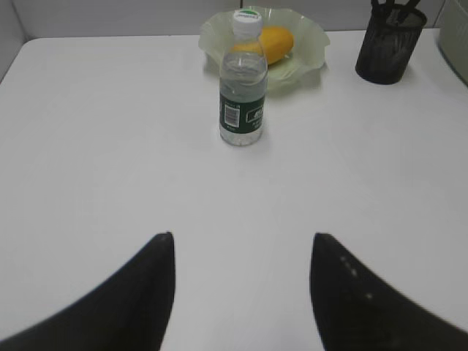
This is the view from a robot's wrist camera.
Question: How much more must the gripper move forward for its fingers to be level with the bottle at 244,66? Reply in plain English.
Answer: The fingertips would draw level with the bottle at 244,66 after a forward move of 0.308 m.

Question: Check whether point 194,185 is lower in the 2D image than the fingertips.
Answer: No.

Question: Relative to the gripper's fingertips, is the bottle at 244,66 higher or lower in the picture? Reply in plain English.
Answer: In the picture, the bottle at 244,66 appears higher than the gripper's fingertips.

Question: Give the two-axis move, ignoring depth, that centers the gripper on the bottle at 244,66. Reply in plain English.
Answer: Lining up the fingers on the bottle at 244,66 means moving them 0.006 m to the right and 0.034 m up.

